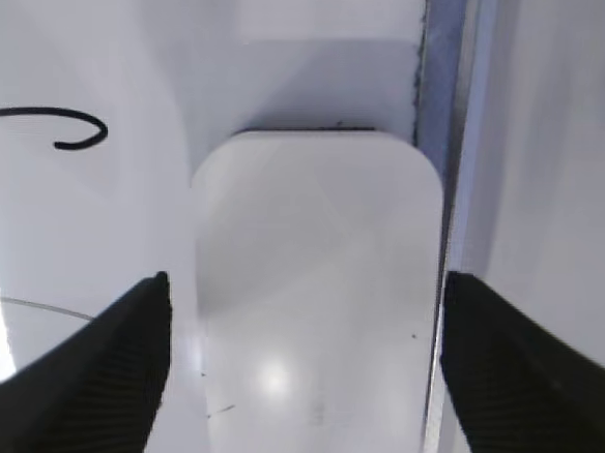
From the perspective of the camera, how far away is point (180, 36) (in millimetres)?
131

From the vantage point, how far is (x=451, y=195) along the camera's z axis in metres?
0.157

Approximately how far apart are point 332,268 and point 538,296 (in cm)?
8.9

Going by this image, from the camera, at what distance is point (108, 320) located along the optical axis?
95 mm

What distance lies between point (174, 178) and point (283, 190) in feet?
0.140

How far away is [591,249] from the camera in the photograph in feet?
0.554

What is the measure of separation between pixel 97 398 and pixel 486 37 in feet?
0.419

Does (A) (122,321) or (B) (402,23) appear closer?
(A) (122,321)

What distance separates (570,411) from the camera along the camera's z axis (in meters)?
0.069

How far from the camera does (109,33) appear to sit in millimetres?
131

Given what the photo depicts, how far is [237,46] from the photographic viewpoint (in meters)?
0.133

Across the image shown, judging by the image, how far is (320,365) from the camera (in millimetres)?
139

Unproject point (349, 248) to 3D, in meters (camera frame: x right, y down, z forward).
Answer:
(0.012, 0.006, 0.126)

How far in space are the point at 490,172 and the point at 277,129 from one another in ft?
0.221

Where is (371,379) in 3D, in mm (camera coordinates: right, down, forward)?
(19, 42, 141)

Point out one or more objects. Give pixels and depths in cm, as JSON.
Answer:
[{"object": "eraser", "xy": [318, 202], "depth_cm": 12.2}]

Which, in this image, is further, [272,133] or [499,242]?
[499,242]
